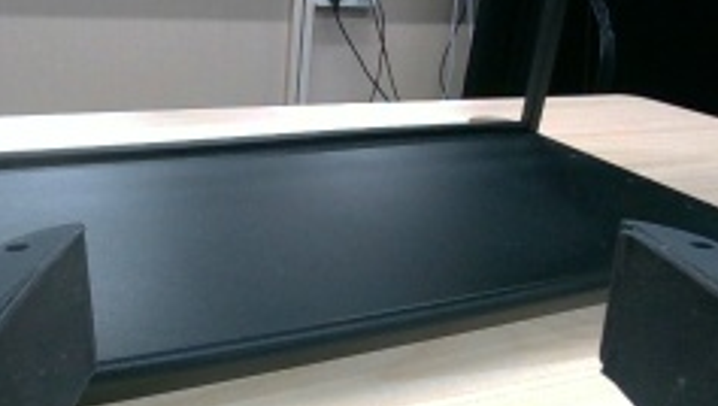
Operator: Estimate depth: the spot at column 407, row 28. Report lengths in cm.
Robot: Around 168.9cm.
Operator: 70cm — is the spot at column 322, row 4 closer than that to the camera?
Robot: Nope.
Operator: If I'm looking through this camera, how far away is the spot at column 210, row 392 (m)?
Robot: It's roughly 0.177m from the lens.
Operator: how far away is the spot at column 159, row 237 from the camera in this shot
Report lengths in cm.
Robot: The spot at column 159, row 237 sits about 23.4cm away.
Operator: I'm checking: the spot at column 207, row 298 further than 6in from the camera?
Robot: Yep.
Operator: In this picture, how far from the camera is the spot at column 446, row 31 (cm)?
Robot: I'd estimate 173.9cm.
